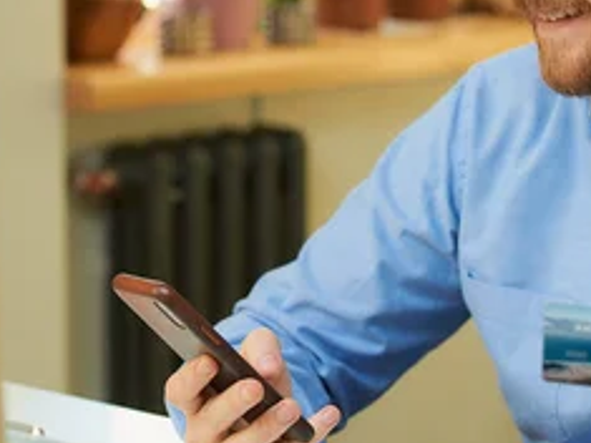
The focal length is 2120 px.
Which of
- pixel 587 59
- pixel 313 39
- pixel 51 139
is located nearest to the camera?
pixel 587 59

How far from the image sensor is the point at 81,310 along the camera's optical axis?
10.6 ft

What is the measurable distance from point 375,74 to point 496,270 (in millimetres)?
1738

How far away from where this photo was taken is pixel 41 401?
6.52 feet

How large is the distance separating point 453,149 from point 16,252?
1.26m

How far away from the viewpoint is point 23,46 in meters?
2.98

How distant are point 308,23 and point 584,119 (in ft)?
5.92

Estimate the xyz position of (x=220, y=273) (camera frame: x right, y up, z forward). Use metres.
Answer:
(-0.12, -0.08, 3.38)

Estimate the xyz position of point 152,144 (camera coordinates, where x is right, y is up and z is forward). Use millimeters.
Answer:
(-218, 117, 3257)

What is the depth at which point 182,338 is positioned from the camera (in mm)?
1583

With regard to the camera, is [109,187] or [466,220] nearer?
[466,220]

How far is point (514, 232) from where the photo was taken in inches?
70.6

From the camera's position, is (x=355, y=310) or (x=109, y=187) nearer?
(x=355, y=310)

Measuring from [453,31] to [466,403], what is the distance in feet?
2.22

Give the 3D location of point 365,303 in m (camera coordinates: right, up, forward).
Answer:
(0.06, -0.07, 1.91)

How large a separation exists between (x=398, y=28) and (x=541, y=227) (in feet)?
6.75

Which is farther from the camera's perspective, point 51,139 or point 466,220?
point 51,139

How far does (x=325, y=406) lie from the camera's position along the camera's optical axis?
1.87 meters

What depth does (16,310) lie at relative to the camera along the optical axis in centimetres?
302

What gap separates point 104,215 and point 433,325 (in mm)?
1358

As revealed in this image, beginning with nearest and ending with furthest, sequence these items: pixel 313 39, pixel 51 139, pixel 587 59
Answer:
pixel 587 59, pixel 51 139, pixel 313 39

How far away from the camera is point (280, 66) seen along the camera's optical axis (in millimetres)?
3356

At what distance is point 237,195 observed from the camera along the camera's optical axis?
335 centimetres
